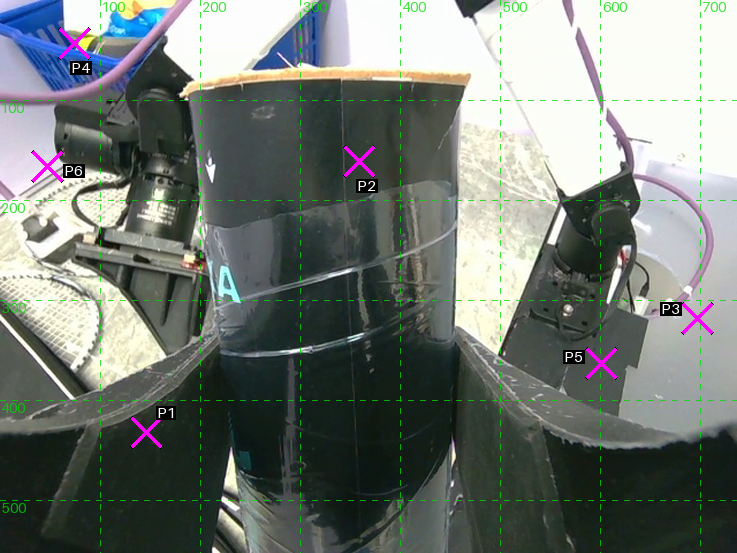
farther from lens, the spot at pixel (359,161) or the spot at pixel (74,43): the spot at pixel (74,43)
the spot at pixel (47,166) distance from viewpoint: 73.7cm
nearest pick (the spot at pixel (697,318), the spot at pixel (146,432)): the spot at pixel (146,432)
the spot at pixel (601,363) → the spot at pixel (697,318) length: 12.8cm
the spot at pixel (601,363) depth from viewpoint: 44.1cm
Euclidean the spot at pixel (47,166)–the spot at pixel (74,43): 20.7cm
